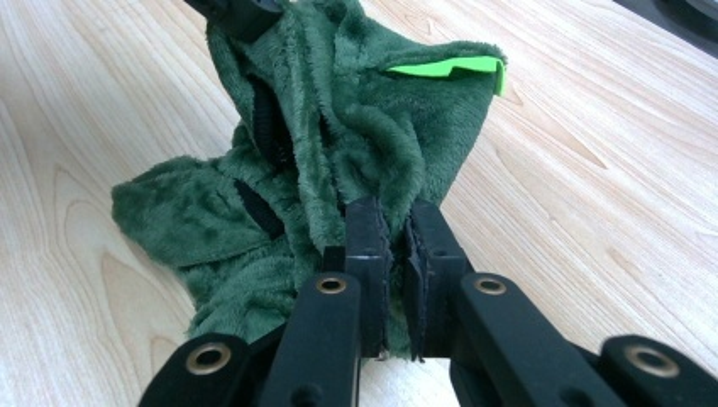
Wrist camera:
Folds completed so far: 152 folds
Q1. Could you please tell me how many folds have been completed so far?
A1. So far, 152 folds have been completed.

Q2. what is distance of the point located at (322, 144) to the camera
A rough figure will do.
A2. 12 cm

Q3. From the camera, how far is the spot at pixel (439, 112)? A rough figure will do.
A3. 11 cm

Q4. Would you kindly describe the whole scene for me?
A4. A fuzzy dark green fabric item with black patches and a bright green strip near its upper right edge lies bunched up on a light wood-grain surface. The black jaws of a gripper reach in from the bottom and close around part of the fabric. Other dark objects are partly visible at the top of the view.

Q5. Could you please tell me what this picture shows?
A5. A black gripper is holding a crumpled, fuzzy dark green cloth item over a surface with a light wood grain.

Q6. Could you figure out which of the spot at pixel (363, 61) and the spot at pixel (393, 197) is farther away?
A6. the spot at pixel (363, 61)

